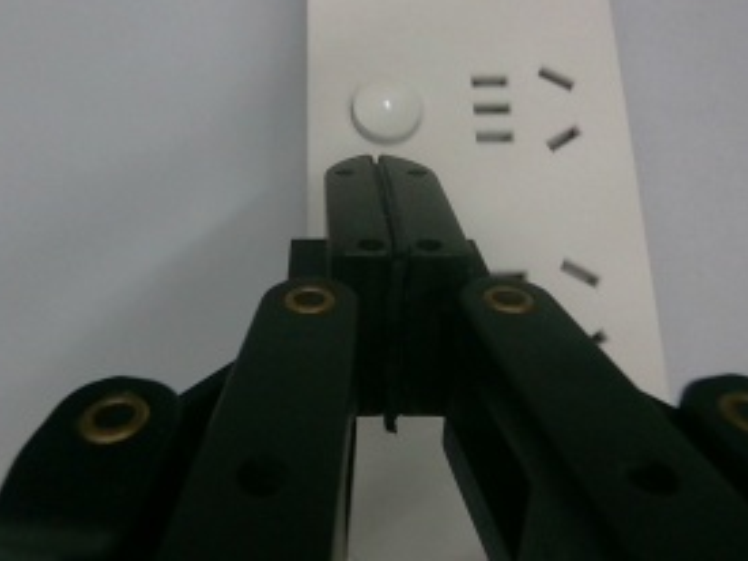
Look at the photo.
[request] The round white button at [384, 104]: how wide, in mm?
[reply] about 14 mm
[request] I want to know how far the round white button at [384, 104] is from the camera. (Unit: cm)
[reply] about 12.4 cm
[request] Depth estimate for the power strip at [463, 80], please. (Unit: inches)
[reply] about 5.0 in
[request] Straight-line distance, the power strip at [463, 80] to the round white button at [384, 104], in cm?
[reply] about 1.8 cm
